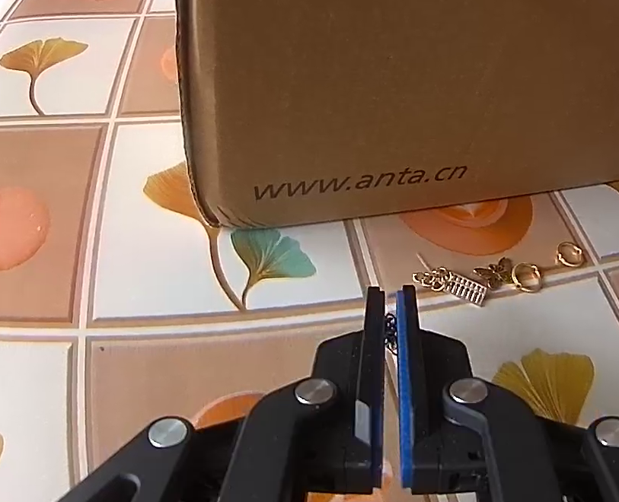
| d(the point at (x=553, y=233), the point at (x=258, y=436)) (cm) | 15.5 |
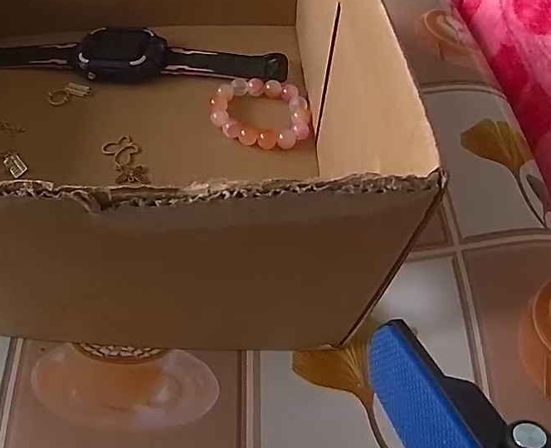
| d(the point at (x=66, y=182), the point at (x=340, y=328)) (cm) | 14.9 |
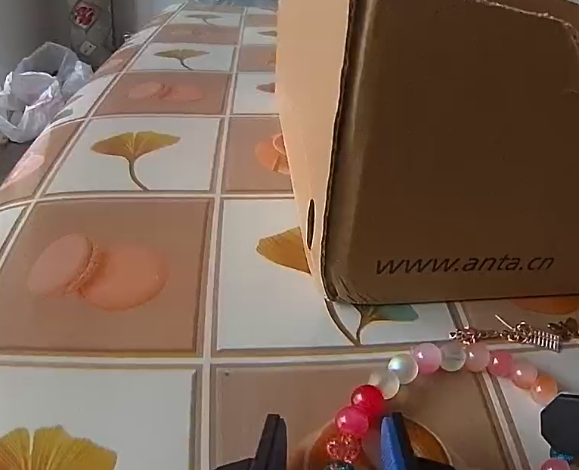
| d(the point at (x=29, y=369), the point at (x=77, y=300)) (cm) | 3.5 |
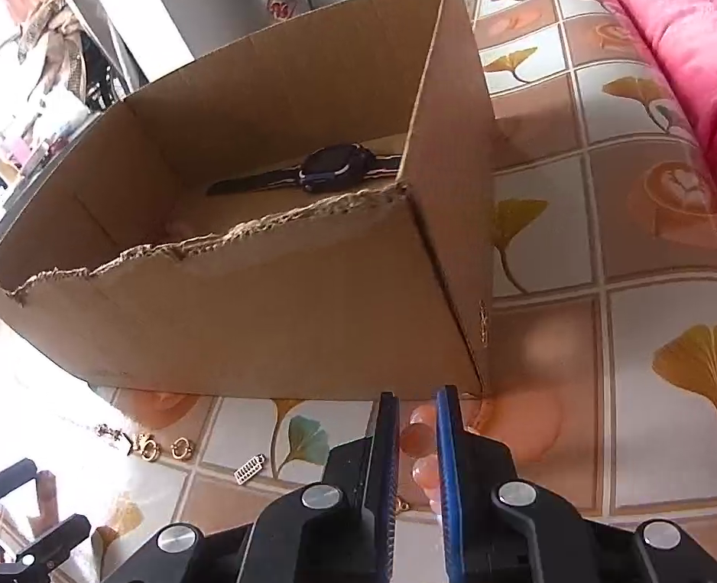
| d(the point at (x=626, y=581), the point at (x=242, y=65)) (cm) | 35.7 |
